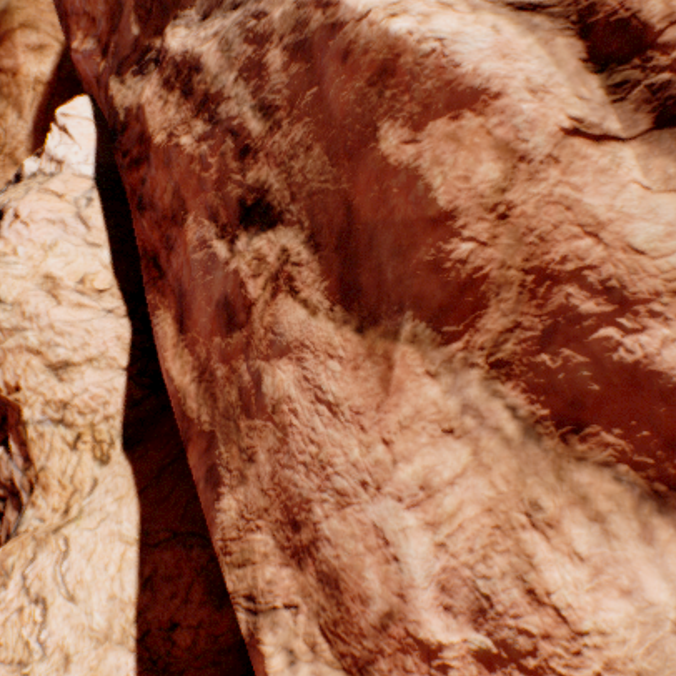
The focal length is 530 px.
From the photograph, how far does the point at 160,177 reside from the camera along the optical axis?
289 centimetres

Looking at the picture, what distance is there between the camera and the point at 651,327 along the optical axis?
4.71ft

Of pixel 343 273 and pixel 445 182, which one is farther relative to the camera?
pixel 343 273

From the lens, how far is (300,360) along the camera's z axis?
1.98 m

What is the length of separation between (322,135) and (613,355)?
1217 millimetres

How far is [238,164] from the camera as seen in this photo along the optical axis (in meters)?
2.36

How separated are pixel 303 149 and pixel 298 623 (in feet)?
5.46

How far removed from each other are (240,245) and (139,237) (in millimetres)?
1352

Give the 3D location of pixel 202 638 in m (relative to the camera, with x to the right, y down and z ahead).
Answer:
(-0.69, 1.45, 2.81)

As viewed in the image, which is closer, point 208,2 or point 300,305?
point 300,305

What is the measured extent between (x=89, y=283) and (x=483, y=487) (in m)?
2.82

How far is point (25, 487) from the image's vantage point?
11.1 feet

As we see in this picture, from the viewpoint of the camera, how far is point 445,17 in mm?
1631

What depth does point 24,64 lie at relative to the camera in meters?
4.99

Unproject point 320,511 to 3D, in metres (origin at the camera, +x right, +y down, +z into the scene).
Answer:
(-0.07, 0.55, 1.84)

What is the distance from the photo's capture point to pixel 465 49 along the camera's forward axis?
1539mm

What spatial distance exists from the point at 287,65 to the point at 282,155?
0.41 m

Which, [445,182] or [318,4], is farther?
[318,4]

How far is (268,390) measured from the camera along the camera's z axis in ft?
6.85

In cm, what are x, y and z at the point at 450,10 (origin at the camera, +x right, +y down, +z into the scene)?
(37, -107, 164)

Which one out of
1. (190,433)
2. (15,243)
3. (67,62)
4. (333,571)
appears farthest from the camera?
(67,62)

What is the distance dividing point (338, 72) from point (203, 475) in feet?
5.66

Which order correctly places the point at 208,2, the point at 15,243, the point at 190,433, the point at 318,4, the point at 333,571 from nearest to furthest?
the point at 333,571 → the point at 318,4 → the point at 190,433 → the point at 208,2 → the point at 15,243
